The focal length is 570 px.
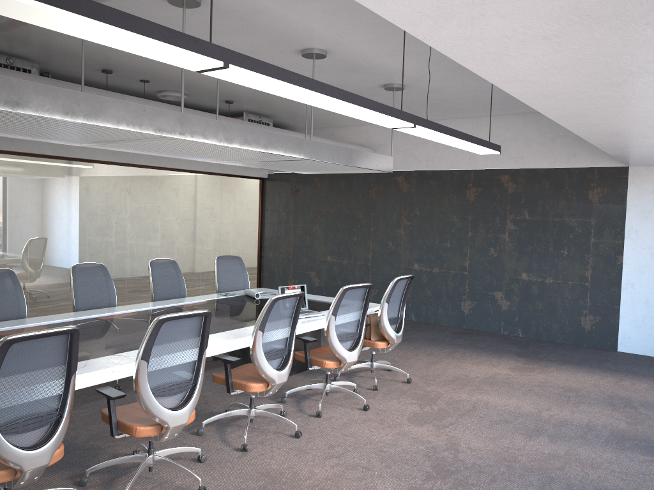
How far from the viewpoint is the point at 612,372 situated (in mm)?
6708

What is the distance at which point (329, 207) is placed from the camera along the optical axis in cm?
1057

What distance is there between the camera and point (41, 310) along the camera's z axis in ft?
26.0

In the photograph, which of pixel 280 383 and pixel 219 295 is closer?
pixel 280 383

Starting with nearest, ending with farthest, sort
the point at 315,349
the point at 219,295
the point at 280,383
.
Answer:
1. the point at 280,383
2. the point at 315,349
3. the point at 219,295

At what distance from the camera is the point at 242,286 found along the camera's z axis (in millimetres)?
7479

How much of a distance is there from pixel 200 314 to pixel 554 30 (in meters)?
2.38

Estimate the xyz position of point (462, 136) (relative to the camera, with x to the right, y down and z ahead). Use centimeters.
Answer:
(123, -98, 512)

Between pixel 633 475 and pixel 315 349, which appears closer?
pixel 633 475

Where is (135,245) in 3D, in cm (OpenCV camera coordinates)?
(-309, 1, 912)

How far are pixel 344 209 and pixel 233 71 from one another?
7.62 meters

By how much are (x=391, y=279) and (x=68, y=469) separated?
6761mm

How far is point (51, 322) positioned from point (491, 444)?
12.5 ft

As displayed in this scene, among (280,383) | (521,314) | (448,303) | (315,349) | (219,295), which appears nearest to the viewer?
(280,383)

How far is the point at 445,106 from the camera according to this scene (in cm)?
812

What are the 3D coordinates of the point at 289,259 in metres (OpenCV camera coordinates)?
(-0.74, 0.28, 11.15)

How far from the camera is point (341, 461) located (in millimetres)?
4045

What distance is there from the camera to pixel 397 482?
12.3 feet

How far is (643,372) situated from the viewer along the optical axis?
265 inches

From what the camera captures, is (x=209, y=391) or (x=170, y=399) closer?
(x=170, y=399)

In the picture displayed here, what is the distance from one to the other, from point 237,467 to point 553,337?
5924 millimetres

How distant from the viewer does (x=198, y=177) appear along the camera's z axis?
33.2ft

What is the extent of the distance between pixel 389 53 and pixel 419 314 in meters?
5.13
